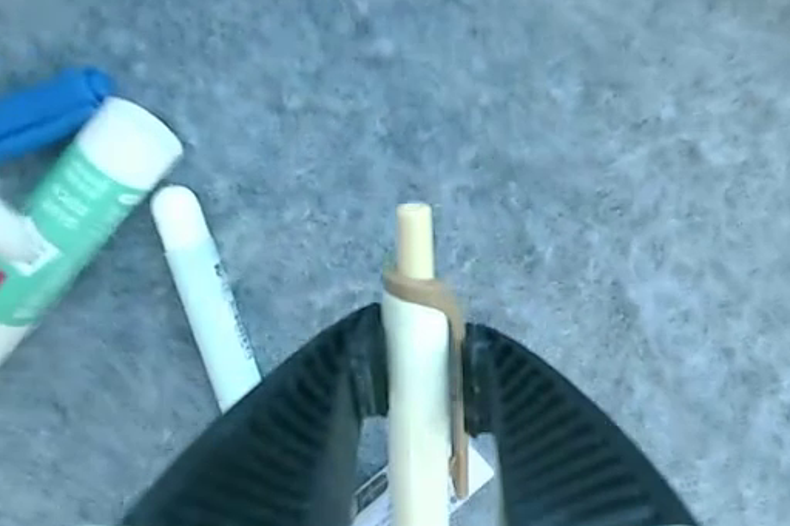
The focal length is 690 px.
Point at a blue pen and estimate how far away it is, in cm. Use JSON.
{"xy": [27, 111], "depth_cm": 16.5}
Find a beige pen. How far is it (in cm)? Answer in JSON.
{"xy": [414, 357], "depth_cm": 12.3}
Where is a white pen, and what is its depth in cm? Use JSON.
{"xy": [205, 296], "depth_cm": 17.7}
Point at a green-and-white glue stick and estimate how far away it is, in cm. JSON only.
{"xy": [59, 227], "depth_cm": 16.4}
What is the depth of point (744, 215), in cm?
18.2
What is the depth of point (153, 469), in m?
0.194
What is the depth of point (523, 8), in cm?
17.1
